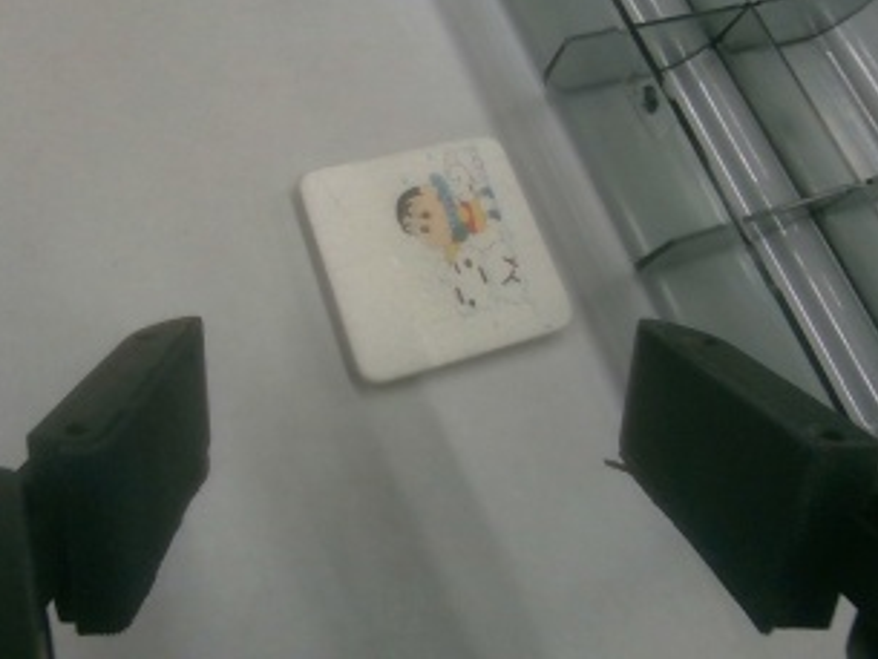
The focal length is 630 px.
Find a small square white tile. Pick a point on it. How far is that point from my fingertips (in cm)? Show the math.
Where the fingertips would meet: at (408, 350), depth ≈ 11.2 cm
Small square white tile: at (447, 289), depth ≈ 15.7 cm
Forward = object depth - fingertip depth = 15.7 - 11.2 = 4.5 cm
Right of the fingertips ≈ 1.3 cm
Down from the fingertips ≈ -1.3 cm
Distance = √(forward² + right² + down²) = √(4.5² + 1.3² + (-1.3)²) = 4.9 cm
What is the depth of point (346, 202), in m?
0.160
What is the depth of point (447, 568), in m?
0.143
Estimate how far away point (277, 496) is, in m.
0.141
